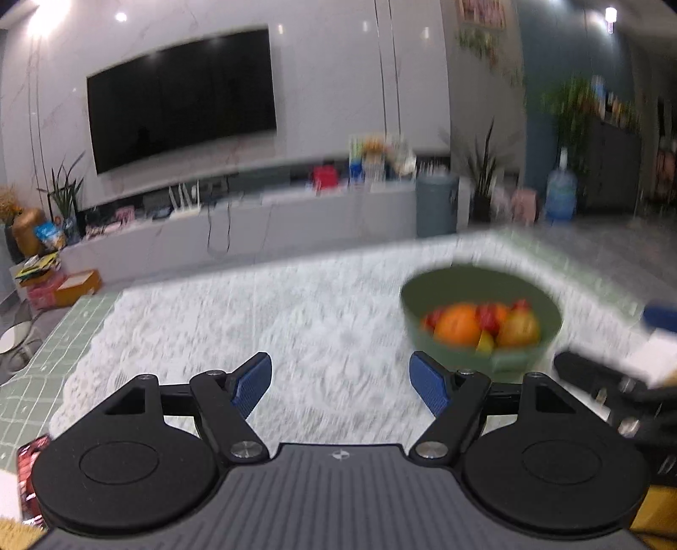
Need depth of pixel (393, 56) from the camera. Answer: approx. 1.666 m
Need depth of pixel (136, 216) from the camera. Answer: approx. 1.787 m
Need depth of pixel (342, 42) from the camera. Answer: approx. 1.565 m
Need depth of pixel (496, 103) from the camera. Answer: approx. 1.904 m
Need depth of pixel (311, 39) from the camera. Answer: approx. 1.522 m
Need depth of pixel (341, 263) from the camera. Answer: approx. 0.652 m
